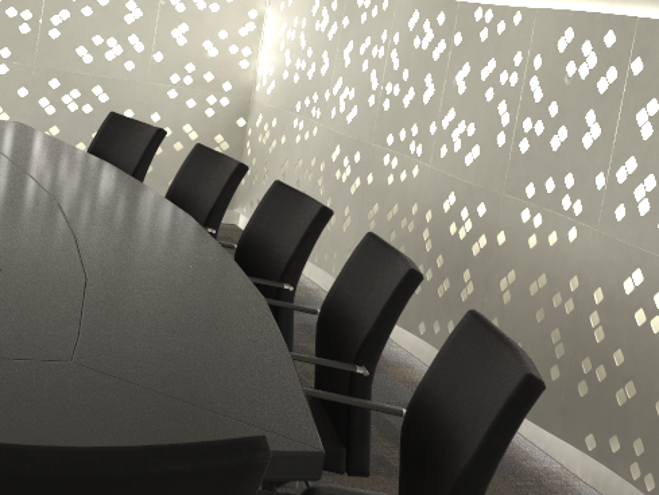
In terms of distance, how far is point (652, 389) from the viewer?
3259mm

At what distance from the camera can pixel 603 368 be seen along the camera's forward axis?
11.8ft

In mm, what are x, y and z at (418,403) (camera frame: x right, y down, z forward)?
(160, 278, 2152)

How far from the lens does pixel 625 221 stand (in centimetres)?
340

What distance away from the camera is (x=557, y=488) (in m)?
3.54

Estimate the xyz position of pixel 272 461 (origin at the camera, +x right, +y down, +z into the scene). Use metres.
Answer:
(-0.07, 0.28, 1.59)

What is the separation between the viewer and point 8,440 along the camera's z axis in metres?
1.49

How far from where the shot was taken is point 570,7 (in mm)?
3919

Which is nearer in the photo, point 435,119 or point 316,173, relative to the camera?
point 435,119

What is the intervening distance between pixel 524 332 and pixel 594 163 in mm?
626

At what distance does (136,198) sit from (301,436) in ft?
5.96

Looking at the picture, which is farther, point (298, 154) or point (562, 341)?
point (298, 154)

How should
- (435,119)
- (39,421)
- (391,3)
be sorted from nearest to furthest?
(39,421) → (435,119) → (391,3)

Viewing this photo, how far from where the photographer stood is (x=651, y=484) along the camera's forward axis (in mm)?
3342

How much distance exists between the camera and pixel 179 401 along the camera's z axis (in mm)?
1727

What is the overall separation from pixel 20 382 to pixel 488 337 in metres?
0.77

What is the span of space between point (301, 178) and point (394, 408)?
12.5ft

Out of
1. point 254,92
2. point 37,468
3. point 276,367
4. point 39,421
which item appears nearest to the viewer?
point 37,468

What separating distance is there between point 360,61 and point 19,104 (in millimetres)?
2019

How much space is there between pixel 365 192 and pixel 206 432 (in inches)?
143

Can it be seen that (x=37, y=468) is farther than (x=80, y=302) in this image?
No

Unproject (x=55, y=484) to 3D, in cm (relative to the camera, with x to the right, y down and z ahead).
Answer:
(-27, 23, 123)

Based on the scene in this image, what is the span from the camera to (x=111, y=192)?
11.2 feet
